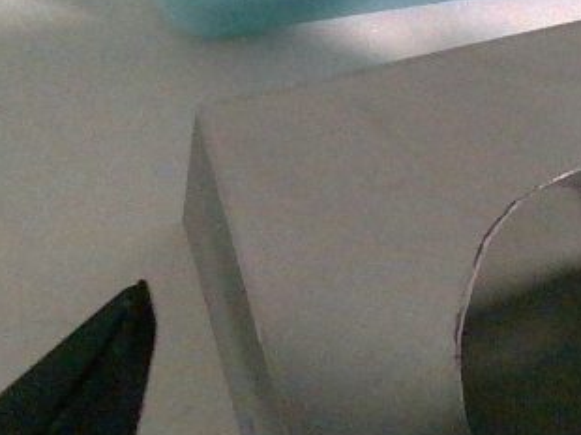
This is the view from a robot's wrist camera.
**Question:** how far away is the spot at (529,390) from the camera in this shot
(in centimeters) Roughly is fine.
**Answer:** Around 9 centimeters.

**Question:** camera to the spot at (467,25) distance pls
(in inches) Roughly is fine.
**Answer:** Close to 7 inches.

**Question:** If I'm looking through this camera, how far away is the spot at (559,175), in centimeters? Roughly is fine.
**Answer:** Roughly 9 centimeters.

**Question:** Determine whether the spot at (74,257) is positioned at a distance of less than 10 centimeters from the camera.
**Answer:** no

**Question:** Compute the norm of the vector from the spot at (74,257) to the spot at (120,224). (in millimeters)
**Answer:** About 11 millimeters apart.

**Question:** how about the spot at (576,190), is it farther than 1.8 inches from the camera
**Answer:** yes

